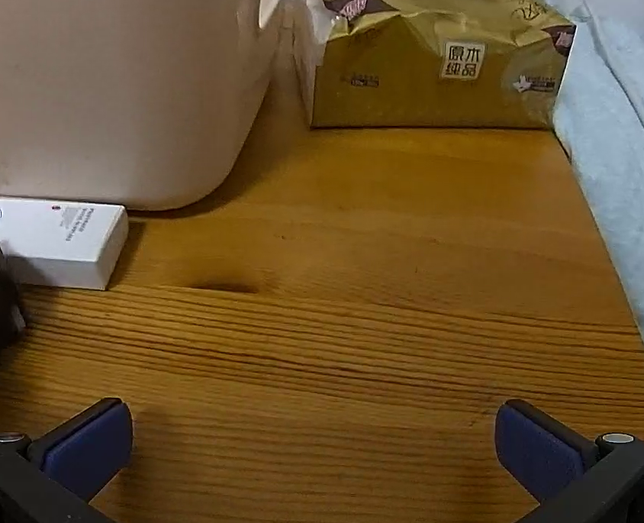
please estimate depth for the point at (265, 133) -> 26.6 centimeters.
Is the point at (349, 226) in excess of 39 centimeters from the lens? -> No.
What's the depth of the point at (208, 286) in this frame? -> 19.6 centimeters.
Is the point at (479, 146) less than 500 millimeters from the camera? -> Yes.
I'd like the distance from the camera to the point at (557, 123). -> 28.7 centimeters.
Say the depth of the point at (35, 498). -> 6.8 centimeters.
